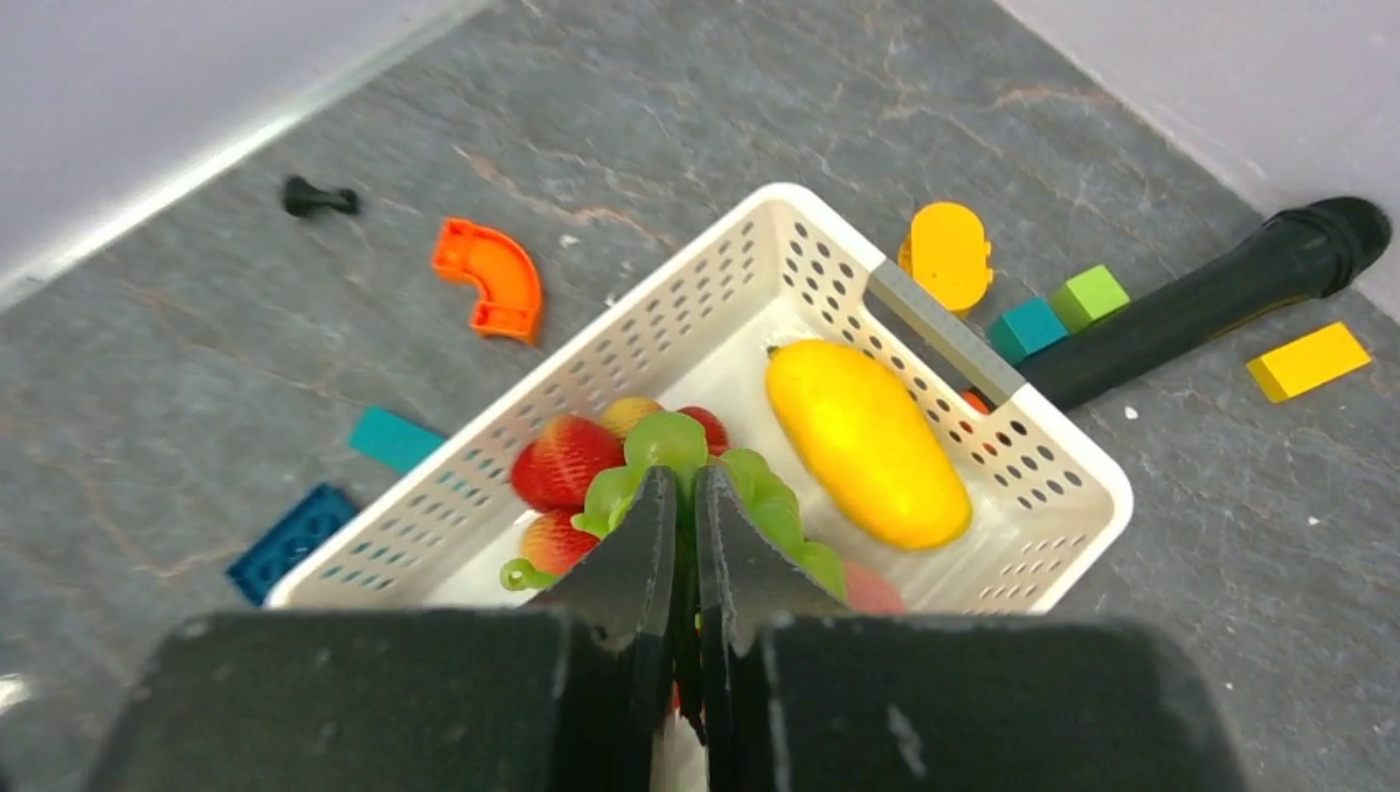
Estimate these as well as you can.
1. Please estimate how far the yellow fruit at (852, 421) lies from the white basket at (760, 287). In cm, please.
~9.8 centimeters
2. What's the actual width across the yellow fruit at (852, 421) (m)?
~0.057 meters
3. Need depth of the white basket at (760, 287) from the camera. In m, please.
~0.385 meters
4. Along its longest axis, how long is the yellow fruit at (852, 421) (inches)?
~4.4 inches
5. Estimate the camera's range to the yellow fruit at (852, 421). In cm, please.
~32.7 centimeters
